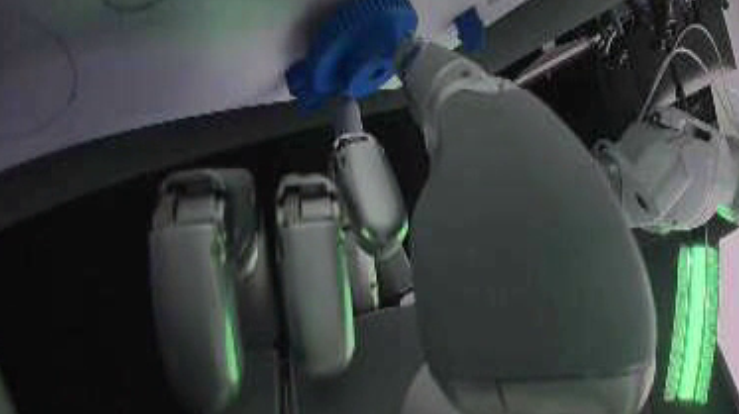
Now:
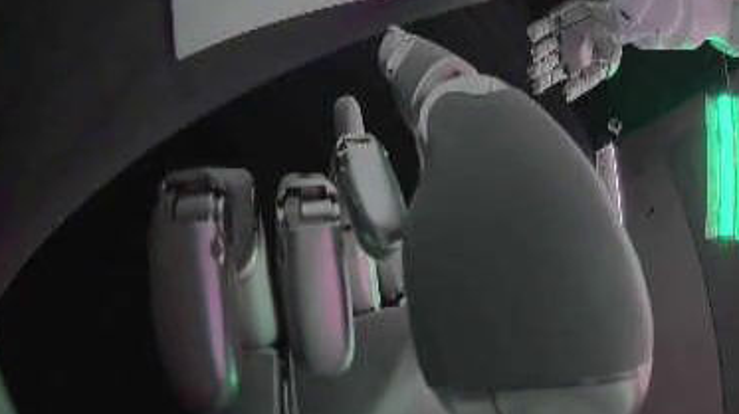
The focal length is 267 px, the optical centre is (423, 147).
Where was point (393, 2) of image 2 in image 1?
[277, 110]
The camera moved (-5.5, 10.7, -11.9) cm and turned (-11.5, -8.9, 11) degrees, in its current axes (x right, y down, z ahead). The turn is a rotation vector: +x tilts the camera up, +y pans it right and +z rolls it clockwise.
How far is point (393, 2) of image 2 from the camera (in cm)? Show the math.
Same point in image 1: (277, 110)
Lens distortion: too large to triangulate
Depth by eye ≈ 32.8 cm
